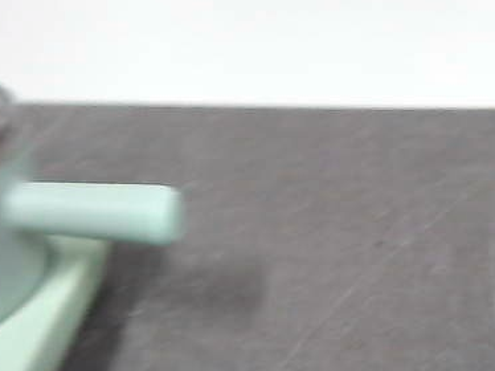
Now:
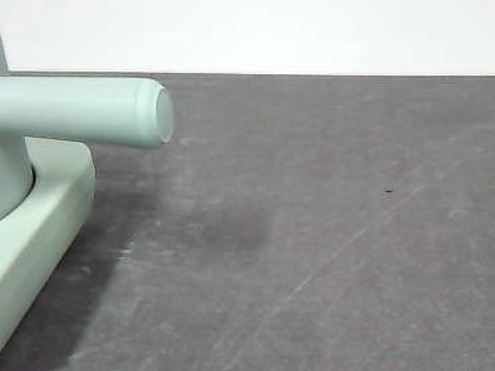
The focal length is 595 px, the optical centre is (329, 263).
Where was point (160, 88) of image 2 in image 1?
[169, 195]
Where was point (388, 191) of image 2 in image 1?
[378, 244]
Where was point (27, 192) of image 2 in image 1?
[44, 273]
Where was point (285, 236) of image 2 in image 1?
[280, 295]
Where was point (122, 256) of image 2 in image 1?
[130, 319]
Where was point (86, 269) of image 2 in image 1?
[98, 334]
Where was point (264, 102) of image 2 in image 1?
[261, 141]
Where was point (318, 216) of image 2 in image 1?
[311, 272]
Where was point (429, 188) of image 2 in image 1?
[415, 241]
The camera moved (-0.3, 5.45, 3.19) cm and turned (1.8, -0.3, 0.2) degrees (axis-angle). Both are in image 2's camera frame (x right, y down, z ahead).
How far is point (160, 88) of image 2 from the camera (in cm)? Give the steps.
In image 1: (169, 195)
Lens distortion: small
With the camera's turn undone = (169, 195) rotated by (-1.8, 0.3, -0.2) degrees = (173, 215)
Disparity in y = 215 - 88 = 127 px
Pixels from centre = 215 - 263 = -48 px
Depth = (focal length × move down - pixels from centre × move ahead) / disparity = (595 × 5.45 - (-48) × 3.19) / 127 = (3242.75 - (-153.12)) / 127 = 3395.87 / 127 = 26.7 cm
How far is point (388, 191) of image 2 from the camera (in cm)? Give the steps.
In image 1: (378, 244)
Lens distortion: small
With the camera's turn undone = (378, 244) rotated by (-1.8, 0.3, -0.2) degrees = (381, 263)
Disparity in y = 263 - 191 = 72 px
Pixels from centre = 263 - 263 = 0 px
Depth = (focal length × move down - pixels from centre × move ahead) / disparity = (595 × 5.45 - 0 × 3.19) / 72 = (3242.75 - 0) / 72 = 3242.75 / 72 = 45.0 cm
